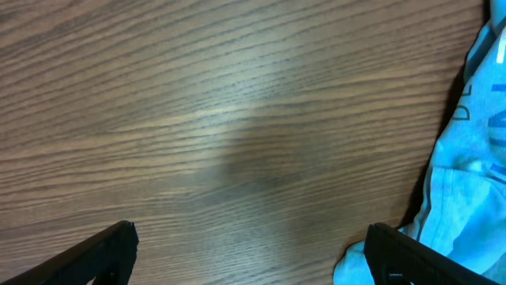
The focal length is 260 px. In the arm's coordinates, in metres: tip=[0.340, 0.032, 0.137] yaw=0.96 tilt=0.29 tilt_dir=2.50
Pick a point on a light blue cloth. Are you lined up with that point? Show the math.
Light blue cloth: pixel (457, 226)
Going straight down, the gripper lands at: (250, 158)
Gap right in the picture ≈ 0.170 m
Gap up in the picture ≈ -0.049 m
Picture right, in the arm's axes = (cos(yaw), sin(yaw)) = (cos(0.96), sin(0.96)) = (0.574, 0.819)
Picture up, in the arm's axes = (-sin(yaw), cos(yaw)) = (-0.819, 0.574)
Move = gap right × picture right + gap up × picture up = 0.170 × (0.574, 0.819) + (-0.049) × (-0.819, 0.574) = (0.138, 0.111) m
Target = tip + move = (0.340, 0.032) + (0.138, 0.111) = (0.478, 0.143) m
Length of the move = √(0.138² + 0.111²) = 0.177 m
Lined up (within 0.02 m)? 0.177 ≥ 0.02, so no
